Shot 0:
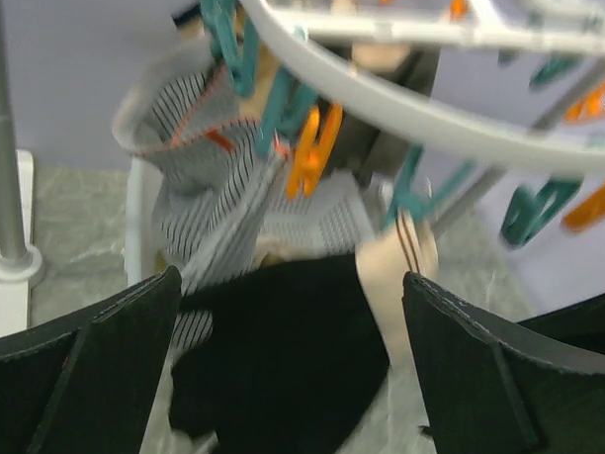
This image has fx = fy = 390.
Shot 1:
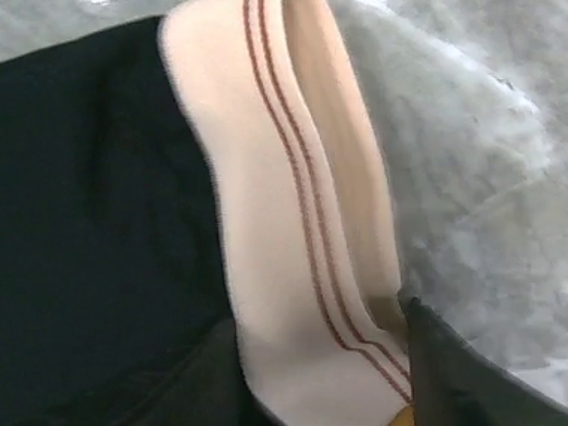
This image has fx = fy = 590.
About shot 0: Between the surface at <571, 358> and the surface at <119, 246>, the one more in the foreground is the surface at <571, 358>.
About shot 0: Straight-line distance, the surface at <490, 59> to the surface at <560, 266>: 46.9cm.
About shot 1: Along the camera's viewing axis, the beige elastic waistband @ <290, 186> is 12.4cm out.
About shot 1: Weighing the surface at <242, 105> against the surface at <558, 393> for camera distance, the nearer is the surface at <242, 105>.
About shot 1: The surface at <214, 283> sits 14.3cm from the camera.
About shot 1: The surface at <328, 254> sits 12.6cm from the camera.
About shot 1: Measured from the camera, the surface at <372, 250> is 13.2cm away.
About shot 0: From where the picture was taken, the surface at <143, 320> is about 11.7cm away.
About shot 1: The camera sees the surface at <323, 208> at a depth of 12.3cm.
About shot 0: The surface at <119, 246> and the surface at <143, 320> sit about 48.5cm from each other.
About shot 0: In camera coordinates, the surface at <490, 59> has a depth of 65.5cm.
